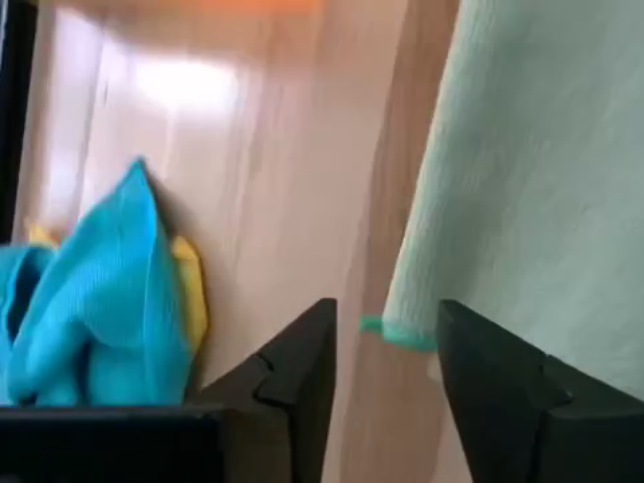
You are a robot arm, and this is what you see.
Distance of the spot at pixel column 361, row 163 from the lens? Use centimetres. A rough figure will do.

Close to 19 centimetres.

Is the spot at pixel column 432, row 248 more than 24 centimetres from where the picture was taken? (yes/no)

No.

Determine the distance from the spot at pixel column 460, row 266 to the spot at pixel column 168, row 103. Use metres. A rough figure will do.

It's about 0.20 metres.

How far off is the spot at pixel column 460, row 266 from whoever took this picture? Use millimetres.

The spot at pixel column 460, row 266 sits about 152 millimetres away.

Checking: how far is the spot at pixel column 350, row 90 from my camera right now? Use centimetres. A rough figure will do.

I'd say 19 centimetres.

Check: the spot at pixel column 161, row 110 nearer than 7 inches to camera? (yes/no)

No.

